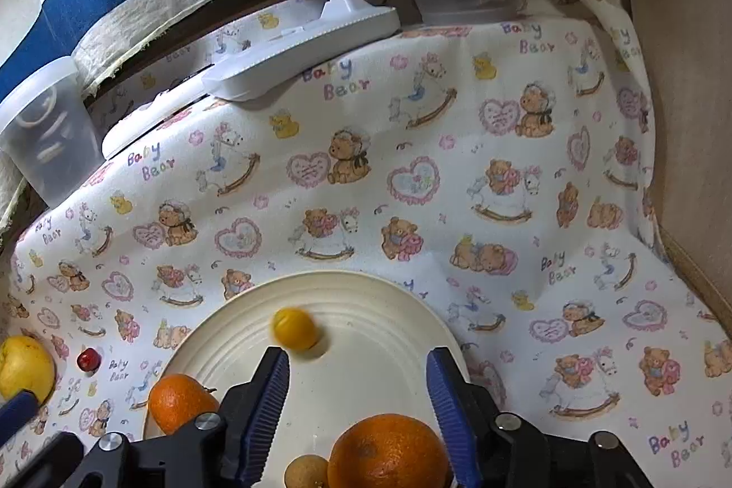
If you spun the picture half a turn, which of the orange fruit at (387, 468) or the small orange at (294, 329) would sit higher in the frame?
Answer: the orange fruit
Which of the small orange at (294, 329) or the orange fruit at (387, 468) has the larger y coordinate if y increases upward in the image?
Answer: the small orange
